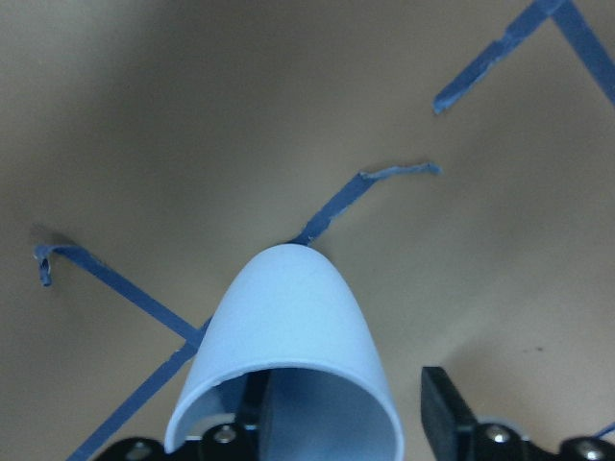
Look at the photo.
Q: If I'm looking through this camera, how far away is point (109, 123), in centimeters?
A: 20.5 cm
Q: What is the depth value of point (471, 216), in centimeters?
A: 22.8 cm
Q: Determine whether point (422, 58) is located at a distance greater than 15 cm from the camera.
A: Yes
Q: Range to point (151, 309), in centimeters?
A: 24.5 cm
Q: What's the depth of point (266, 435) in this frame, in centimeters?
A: 14.4 cm
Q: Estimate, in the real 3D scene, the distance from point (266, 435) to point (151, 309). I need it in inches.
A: 5.0 in
